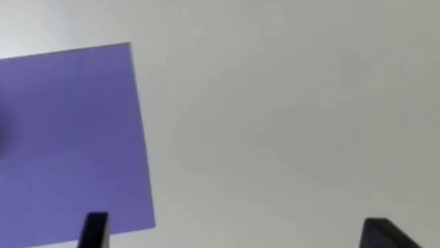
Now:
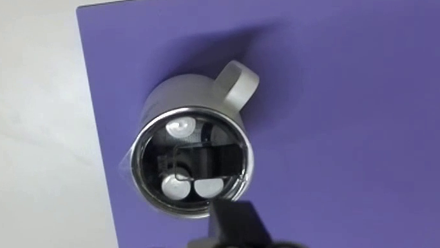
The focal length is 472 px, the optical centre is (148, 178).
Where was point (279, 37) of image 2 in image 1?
out of view
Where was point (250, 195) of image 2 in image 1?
[2, 202]
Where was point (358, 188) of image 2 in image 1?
[75, 192]
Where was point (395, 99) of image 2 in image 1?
[83, 133]
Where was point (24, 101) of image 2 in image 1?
out of view
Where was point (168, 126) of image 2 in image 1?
out of view
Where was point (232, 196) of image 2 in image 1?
out of view
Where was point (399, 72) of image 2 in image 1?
[82, 117]
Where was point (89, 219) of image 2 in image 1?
out of view
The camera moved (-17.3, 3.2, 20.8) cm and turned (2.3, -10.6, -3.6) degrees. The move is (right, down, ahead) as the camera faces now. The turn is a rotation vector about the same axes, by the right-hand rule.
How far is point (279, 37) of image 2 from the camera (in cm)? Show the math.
In image 1: out of view, so can't triangulate
Depth ≈ 37.9 cm
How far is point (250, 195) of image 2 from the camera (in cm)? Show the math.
In image 1: (2, 202)
Lens distortion: small
With the camera's turn undone = (2, 202) rotated by (-2.3, 10.6, 3.6) degrees = (91, 214)
Shift in x = 91 − 250 = -159 px
Pixels from centre = 91 − 148 = -57 px
Depth = (focal length × move right − pixels from centre × move ahead) / shift = (472 × (-17.3) − (-57) × 20.8) / (-159) = (-8165.6 − (-1185.6)) / (-159) = -6980 / (-159) = 43.9 cm
